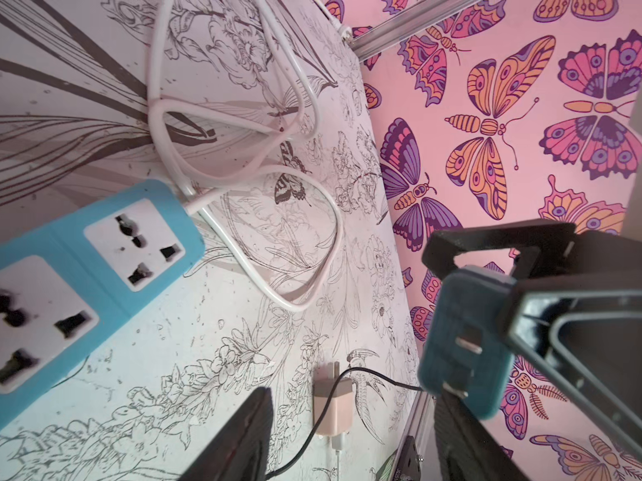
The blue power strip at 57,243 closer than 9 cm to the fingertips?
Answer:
no
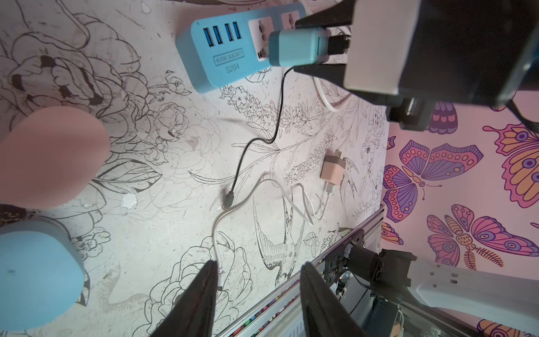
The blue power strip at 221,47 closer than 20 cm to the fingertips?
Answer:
yes
